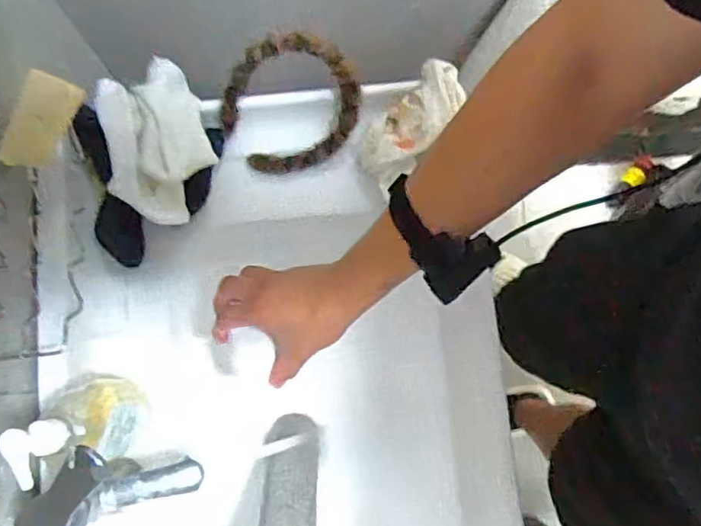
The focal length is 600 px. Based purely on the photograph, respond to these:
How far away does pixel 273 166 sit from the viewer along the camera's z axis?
685 mm

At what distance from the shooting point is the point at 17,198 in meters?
0.539

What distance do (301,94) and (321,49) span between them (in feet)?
0.177

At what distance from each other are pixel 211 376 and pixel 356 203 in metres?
0.278

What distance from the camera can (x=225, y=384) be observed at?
743 millimetres

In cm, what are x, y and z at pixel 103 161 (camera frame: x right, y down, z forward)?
(-25.7, -10.6, 61.6)

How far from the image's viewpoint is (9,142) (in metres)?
0.525

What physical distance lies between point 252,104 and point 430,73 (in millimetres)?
196

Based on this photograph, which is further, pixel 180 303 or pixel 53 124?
pixel 180 303

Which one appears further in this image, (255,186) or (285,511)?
(255,186)

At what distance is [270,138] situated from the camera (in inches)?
26.68

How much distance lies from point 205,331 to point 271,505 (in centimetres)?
22.8

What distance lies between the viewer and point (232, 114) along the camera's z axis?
2.176 feet

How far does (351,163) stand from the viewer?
27.15 inches

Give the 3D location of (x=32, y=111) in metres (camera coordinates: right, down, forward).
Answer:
(-0.284, -0.135, 0.528)

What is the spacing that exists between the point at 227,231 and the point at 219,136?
105 mm

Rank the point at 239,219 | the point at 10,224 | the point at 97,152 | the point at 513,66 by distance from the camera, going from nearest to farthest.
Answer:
the point at 513,66 < the point at 10,224 < the point at 97,152 < the point at 239,219

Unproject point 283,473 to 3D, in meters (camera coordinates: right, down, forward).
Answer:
(-0.072, 0.225, 0.632)

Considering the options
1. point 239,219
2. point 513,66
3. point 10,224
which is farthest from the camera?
point 239,219

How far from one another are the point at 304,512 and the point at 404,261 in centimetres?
27.6

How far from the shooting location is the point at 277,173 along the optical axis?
2.258 ft

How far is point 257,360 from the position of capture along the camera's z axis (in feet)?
2.493

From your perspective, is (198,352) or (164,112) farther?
(198,352)
